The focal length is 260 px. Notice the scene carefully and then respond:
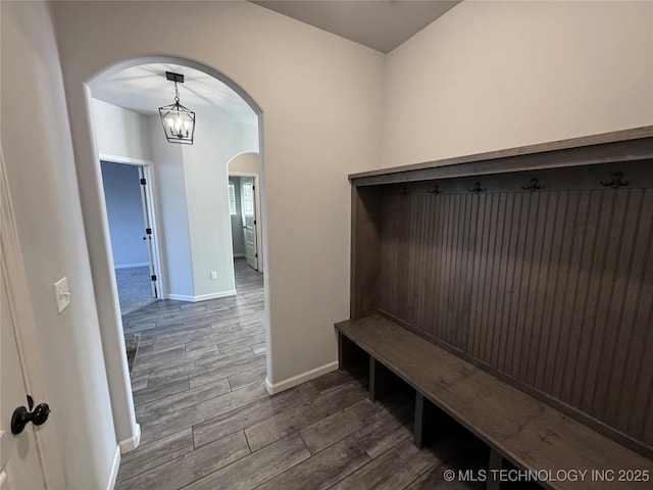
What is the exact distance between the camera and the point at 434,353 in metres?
1.84

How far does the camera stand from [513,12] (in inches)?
55.9

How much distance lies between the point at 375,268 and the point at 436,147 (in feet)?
3.69

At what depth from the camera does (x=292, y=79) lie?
1.86m

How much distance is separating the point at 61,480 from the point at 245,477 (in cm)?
87

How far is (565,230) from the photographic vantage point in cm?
126

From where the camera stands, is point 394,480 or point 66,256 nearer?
point 66,256

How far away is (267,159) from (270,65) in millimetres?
630

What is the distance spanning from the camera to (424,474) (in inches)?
57.6

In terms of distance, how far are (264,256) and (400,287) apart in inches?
46.1

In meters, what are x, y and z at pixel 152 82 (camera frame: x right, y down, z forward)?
(-1.81, -1.70, 2.70)

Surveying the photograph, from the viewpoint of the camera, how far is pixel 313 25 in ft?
6.20

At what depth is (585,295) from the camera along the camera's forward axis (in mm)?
1224

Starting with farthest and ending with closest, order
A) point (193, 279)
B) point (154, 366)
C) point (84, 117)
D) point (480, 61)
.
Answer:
point (193, 279)
point (154, 366)
point (480, 61)
point (84, 117)

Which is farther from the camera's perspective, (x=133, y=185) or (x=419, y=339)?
(x=133, y=185)

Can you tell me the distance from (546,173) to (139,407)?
3066 millimetres

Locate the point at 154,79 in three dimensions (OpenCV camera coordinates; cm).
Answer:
(-175, -168, 263)

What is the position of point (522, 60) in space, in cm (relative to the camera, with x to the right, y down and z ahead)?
(107, -100, 140)

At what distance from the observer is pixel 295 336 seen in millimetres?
2137

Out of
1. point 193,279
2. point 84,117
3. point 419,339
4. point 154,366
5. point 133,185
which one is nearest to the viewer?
point 84,117

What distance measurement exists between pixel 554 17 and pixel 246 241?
650 centimetres

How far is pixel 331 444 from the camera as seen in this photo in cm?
164

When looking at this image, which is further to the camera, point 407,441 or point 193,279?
point 193,279
